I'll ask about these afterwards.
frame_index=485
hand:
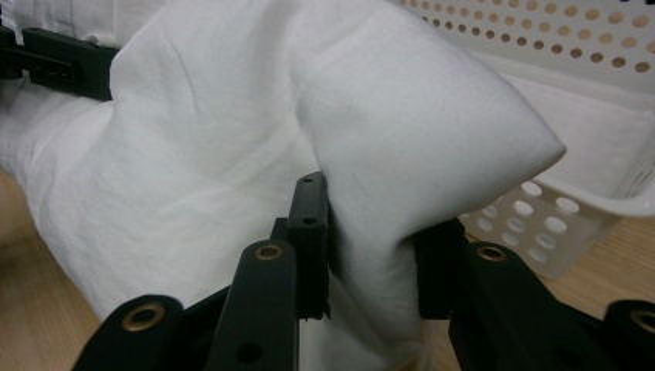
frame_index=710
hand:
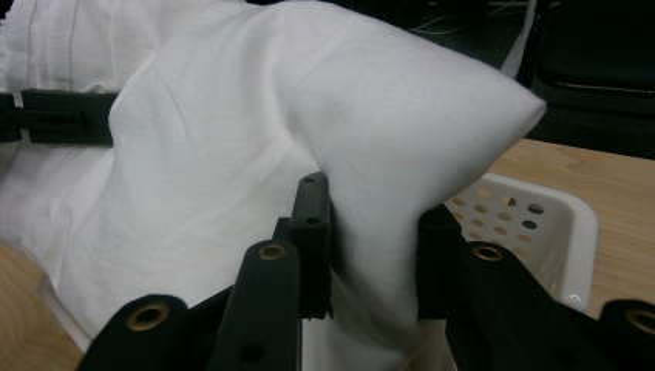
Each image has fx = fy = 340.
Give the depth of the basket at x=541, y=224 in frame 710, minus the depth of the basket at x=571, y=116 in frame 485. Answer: -0.057 m
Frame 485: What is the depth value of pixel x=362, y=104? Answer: 0.083 m
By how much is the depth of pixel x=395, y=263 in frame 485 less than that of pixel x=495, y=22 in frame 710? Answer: 1.559 m
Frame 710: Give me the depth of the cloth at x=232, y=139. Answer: 0.109 m
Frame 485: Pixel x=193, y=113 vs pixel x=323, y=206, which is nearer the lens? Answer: pixel x=323, y=206
